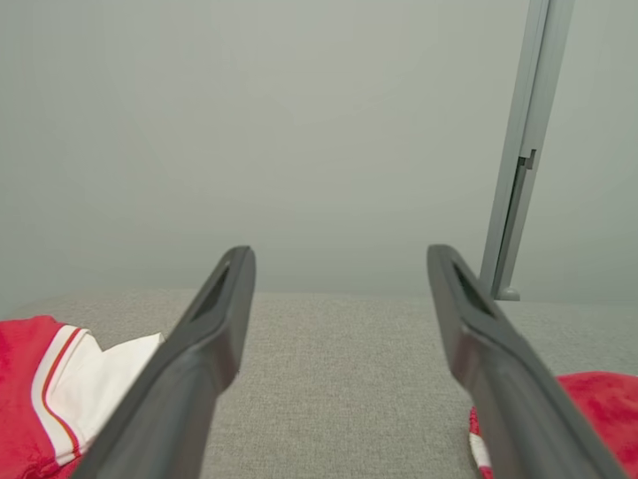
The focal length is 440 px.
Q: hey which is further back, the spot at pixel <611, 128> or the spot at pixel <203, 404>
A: spot at pixel <611, 128>
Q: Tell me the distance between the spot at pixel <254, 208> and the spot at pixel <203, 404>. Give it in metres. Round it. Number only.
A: 0.66
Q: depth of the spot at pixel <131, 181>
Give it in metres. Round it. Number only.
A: 0.71
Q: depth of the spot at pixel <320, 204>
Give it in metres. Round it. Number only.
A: 0.73
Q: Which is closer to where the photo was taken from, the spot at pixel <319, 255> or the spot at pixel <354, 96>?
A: spot at pixel <354, 96>
